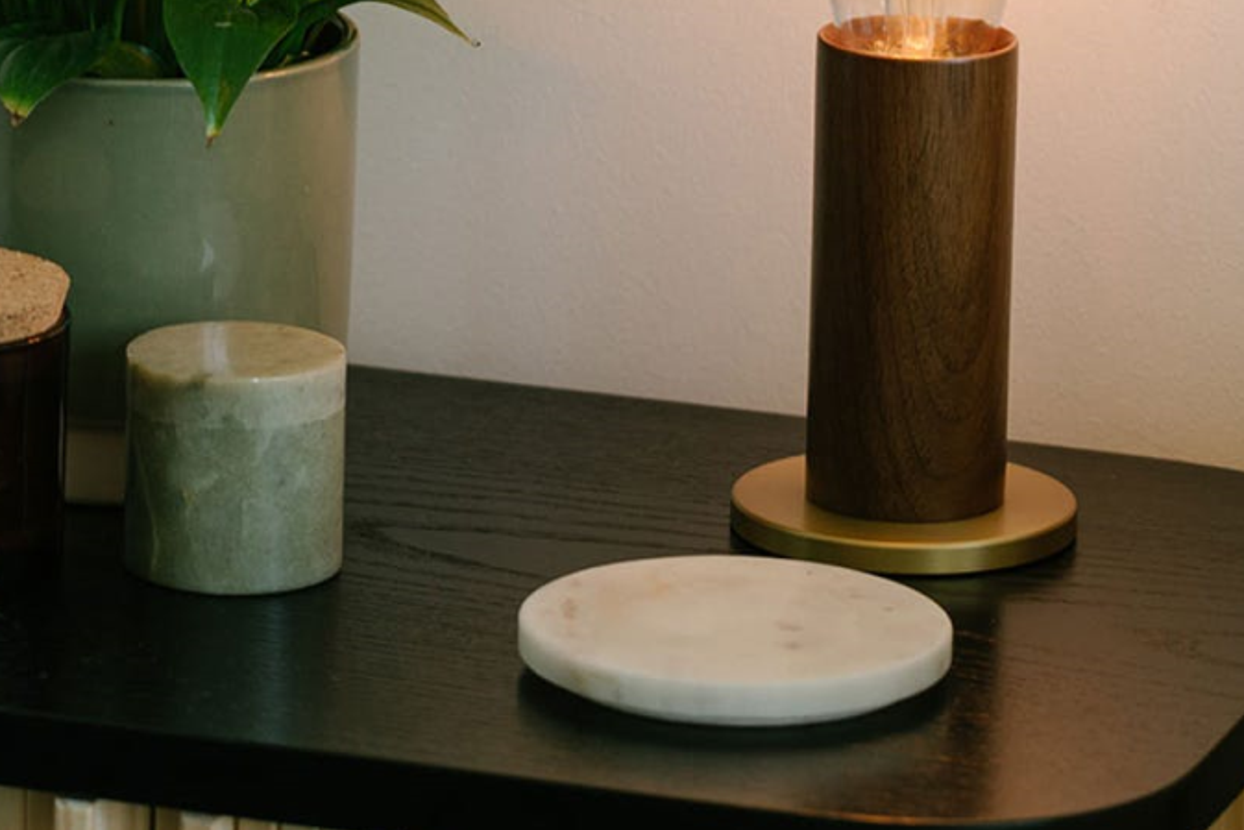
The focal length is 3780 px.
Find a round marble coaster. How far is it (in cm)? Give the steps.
Location: (734, 640)
Edges: (524, 633), (949, 647)
Size in pixels = √((949 − 524)² + (647 − 633)²) = 425 px
True size ≈ 11.7 cm
Distance from the camera = focal length × true size ÷ size in pixels = 3780 × 11.7 ÷ 425 = 104.1 cm
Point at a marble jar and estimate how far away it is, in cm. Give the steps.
Location: (233, 457)
Edges: (231, 592), (237, 322)
Size in pixels = √((237 − 231)² + (592 − 322)²) = 270 px
True size ≈ 7.9 cm
Distance from the camera = focal length × true size ÷ size in pixels = 3780 × 7.9 ÷ 270 = 110.6 cm
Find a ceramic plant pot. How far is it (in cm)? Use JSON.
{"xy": [145, 209], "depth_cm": 116.6}
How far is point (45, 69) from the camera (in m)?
1.14
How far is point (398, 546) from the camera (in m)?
1.15
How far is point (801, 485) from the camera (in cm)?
117.4
